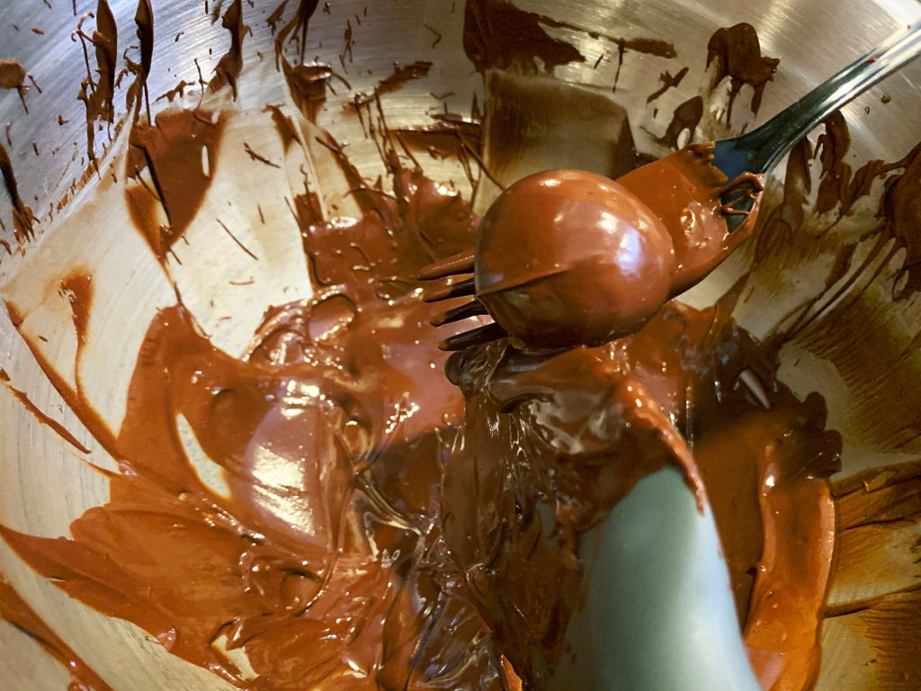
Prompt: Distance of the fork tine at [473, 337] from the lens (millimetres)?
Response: About 199 millimetres

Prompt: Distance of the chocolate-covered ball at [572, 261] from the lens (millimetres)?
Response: About 155 millimetres

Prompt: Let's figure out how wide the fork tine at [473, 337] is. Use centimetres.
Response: About 0.4 centimetres

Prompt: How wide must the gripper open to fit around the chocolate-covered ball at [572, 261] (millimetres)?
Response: About 37 millimetres

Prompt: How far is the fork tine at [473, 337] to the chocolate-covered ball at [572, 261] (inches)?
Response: About 1.9 inches

